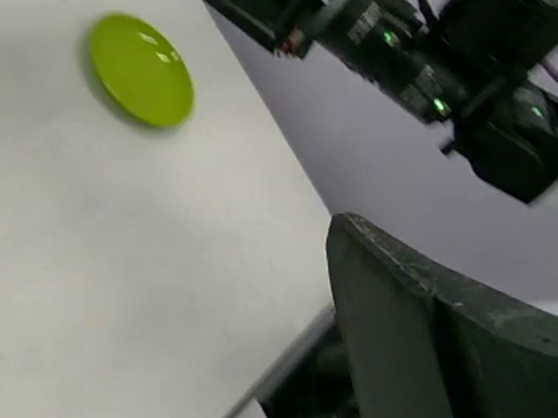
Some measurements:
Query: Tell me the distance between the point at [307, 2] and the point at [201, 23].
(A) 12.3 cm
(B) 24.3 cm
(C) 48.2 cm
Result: (C) 48.2 cm
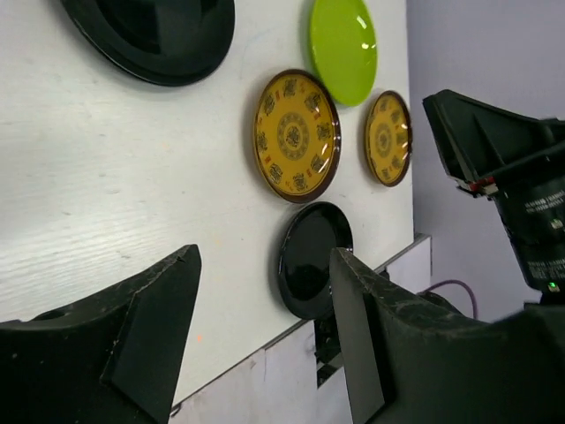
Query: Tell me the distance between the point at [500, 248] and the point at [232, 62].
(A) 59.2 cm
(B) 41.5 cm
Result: (A) 59.2 cm
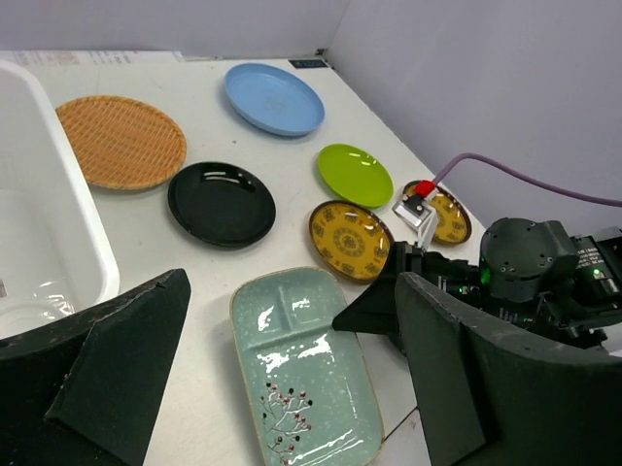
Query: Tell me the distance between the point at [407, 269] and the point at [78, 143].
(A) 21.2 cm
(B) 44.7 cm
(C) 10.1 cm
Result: (B) 44.7 cm
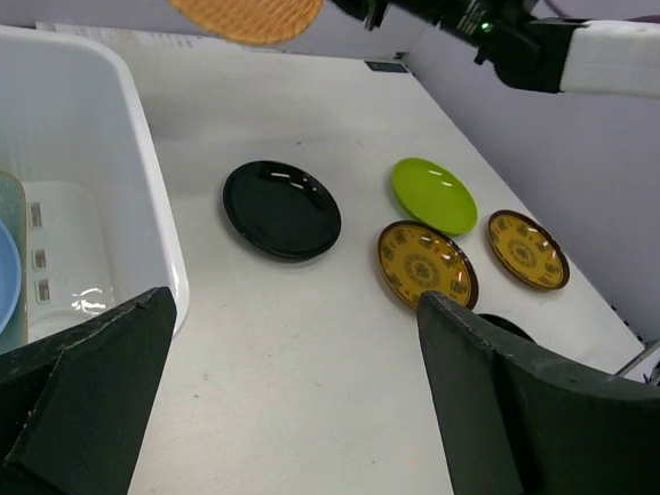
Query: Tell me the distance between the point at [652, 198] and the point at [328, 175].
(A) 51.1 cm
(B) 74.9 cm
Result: (A) 51.1 cm
